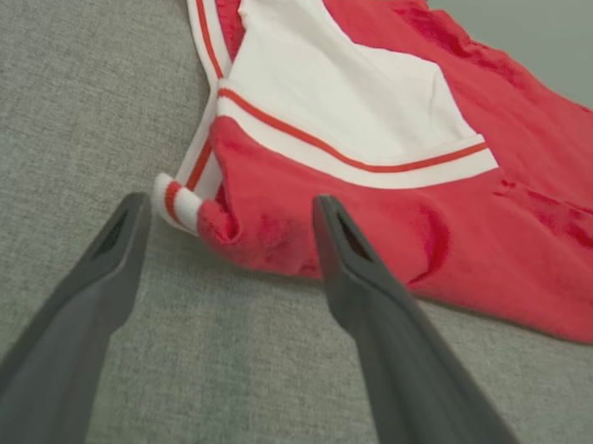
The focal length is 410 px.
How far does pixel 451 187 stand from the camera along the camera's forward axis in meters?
0.202

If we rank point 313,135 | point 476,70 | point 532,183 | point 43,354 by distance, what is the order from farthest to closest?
point 476,70, point 532,183, point 313,135, point 43,354

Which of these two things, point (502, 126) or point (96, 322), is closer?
point (96, 322)

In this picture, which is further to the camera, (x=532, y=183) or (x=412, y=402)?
(x=532, y=183)

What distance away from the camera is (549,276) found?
20.8cm

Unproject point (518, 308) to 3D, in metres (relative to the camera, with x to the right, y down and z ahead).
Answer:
(0.092, 0.036, 0.193)

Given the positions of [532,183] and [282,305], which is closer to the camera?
[282,305]

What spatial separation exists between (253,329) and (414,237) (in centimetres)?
8.0

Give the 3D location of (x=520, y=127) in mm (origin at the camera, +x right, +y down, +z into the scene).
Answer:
(146, -63, 291)

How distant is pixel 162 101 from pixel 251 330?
0.290ft

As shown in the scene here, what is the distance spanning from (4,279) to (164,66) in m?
0.101

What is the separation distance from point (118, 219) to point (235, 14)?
0.140 m

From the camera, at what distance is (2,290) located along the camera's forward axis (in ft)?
0.308

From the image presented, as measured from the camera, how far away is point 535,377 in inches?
7.53

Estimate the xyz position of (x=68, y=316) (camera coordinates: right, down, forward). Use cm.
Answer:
(-3.9, 1.7, 6.5)

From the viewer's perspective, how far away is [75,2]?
144 mm

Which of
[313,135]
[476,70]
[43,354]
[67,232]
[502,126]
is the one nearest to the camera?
[43,354]

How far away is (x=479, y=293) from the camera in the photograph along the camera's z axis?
0.183 m

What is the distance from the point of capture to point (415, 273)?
168mm

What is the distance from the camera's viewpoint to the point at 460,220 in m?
0.193

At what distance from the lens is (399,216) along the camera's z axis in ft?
0.579

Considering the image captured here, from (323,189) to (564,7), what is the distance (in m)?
0.785

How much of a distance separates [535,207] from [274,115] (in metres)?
0.153
